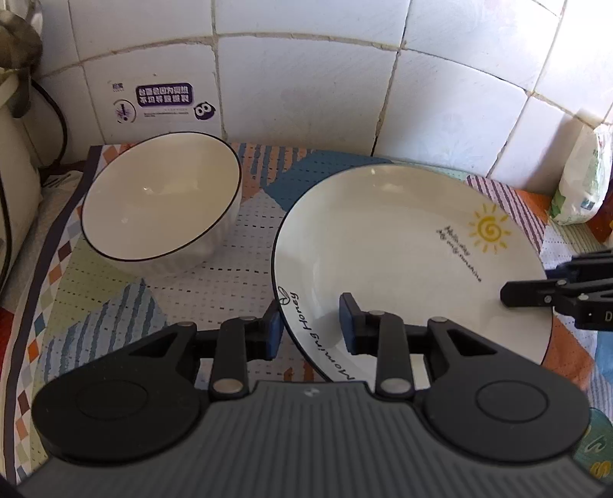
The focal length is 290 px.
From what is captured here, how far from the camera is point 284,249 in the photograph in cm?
16.6

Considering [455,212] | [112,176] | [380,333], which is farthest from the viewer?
[455,212]

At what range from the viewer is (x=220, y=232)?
0.528 ft

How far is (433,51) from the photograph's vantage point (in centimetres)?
18.7

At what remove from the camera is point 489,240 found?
19.5 cm

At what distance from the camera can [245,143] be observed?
26.8 cm

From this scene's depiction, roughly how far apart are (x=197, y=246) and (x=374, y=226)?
11.8 centimetres

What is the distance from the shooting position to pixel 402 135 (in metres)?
0.26

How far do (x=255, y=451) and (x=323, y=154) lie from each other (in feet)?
0.84

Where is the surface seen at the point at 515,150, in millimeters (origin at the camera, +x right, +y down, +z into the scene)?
(237, -99, 255)

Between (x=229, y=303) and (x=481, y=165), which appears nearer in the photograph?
(x=229, y=303)

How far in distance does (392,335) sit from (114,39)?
0.30 m

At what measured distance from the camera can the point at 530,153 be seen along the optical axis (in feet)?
0.83

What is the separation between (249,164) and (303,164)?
49mm

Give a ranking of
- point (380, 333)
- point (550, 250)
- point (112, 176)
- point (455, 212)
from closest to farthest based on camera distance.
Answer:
point (380, 333), point (112, 176), point (455, 212), point (550, 250)

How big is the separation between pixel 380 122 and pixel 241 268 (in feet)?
0.60

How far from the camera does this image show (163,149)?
0.646 feet

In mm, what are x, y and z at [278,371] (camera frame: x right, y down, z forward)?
(-19, 81, 159)

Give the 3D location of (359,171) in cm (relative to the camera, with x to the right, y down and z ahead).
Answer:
(3.7, -4.9, 20.8)

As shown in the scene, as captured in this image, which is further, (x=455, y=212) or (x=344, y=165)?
(x=344, y=165)

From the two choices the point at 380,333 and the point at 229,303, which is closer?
the point at 380,333

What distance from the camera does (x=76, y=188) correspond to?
227 millimetres

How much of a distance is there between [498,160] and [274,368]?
31.3 centimetres
